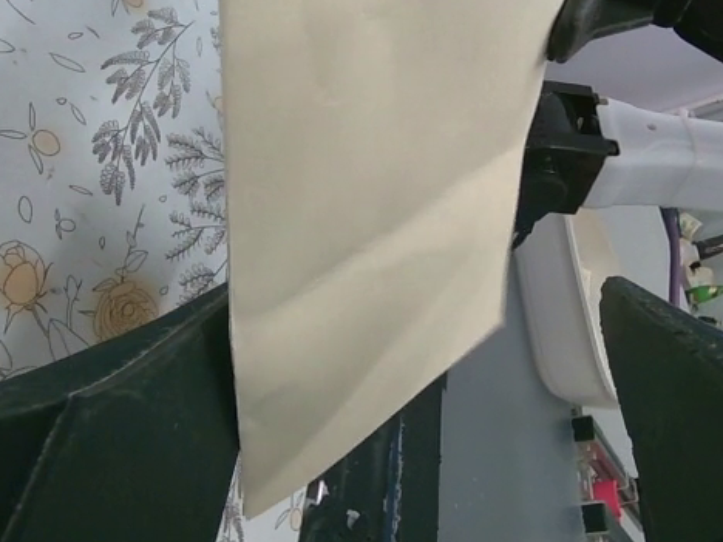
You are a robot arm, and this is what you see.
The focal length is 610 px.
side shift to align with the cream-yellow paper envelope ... 0.5 cm left
